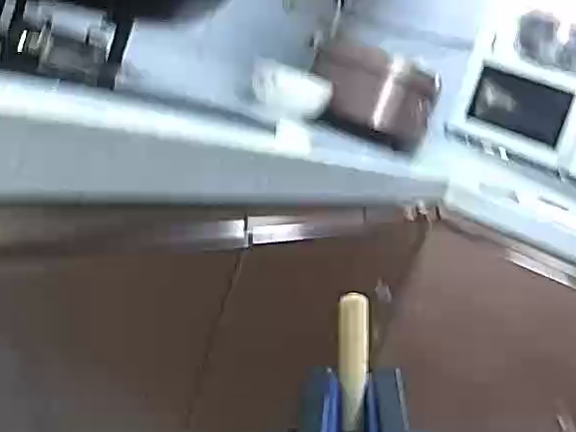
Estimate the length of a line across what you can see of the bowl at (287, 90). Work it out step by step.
Actual size ≈ 16.7 cm
Edges: (251, 80), (328, 103)
Size in pixels = √((328 − 251)² + (103 − 80)²) = 80 px
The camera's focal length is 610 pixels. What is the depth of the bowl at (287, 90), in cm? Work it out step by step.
Distance from the camera = focal length × actual size / size in pixels = 610 × 16.7 / 80 = 127.3 cm
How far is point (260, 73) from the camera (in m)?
1.242
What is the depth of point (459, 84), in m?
1.576
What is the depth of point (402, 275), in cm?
104.9
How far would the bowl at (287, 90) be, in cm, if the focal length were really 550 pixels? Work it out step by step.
Distance from the camera = focal length × actual size / size in pixels = 550 × 16.7 / 80 = 114.8 cm
